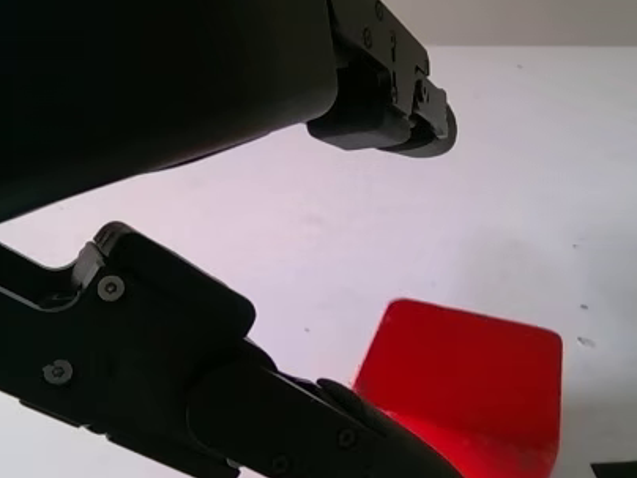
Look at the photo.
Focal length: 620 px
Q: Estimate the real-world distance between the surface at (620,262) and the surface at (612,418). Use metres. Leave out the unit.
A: 0.083
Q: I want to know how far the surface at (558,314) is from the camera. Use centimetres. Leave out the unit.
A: 23.1
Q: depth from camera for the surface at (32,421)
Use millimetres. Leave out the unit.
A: 195
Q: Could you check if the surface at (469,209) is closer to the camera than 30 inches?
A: Yes.
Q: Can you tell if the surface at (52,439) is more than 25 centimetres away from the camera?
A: No.
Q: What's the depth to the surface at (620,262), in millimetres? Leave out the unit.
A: 255
